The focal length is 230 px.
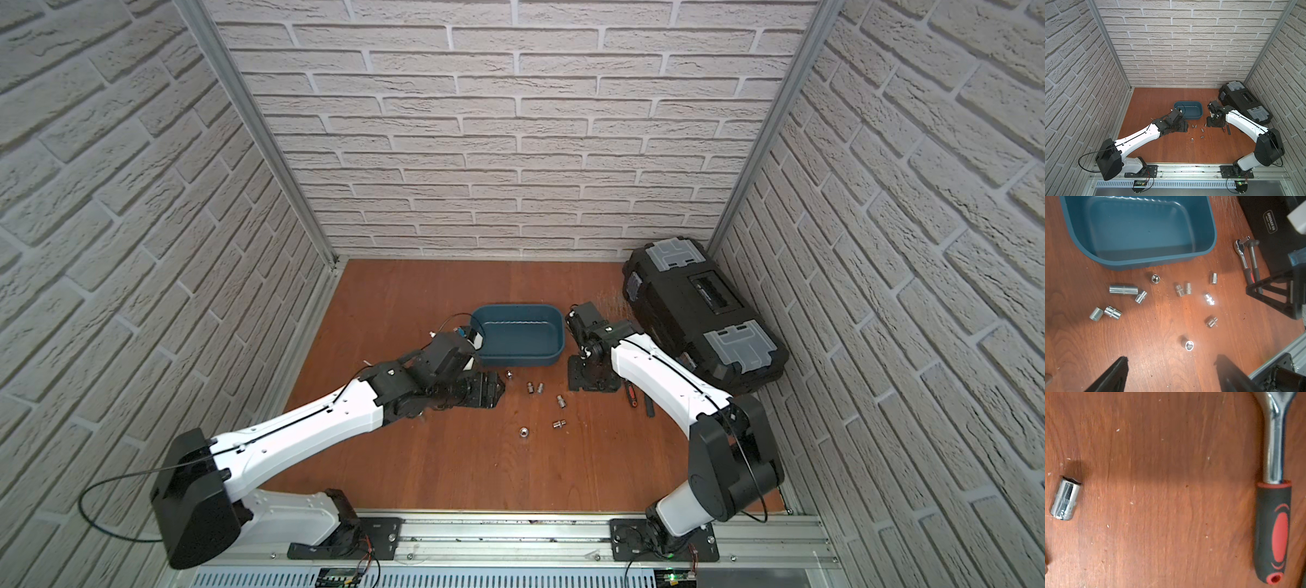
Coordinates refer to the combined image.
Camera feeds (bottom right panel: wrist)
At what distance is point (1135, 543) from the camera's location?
0.175 m

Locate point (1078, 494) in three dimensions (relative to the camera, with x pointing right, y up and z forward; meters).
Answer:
(-0.064, -0.002, 0.147)

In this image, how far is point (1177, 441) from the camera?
0.558ft

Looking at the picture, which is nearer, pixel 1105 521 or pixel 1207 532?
pixel 1105 521

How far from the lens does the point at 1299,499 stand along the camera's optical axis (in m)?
0.200

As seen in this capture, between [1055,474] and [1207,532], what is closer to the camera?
[1055,474]

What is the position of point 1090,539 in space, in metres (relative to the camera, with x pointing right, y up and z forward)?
(-0.062, -0.034, 0.165)

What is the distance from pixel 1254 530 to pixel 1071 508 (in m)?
0.132

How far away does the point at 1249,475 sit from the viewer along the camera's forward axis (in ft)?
0.611

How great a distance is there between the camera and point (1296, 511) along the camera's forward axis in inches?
7.89

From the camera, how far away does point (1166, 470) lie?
0.563ft

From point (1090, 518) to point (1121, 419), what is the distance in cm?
6.8

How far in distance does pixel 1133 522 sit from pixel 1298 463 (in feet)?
0.375

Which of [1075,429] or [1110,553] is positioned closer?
[1075,429]

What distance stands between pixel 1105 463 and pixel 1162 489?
0.044 meters

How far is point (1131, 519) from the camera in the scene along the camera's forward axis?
171 millimetres

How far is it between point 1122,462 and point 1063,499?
48 millimetres

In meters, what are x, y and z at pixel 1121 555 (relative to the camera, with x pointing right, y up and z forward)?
(-0.040, -0.046, 0.174)

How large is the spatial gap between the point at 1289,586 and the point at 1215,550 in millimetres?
64

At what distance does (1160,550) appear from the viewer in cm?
18.1

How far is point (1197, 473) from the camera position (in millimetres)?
177
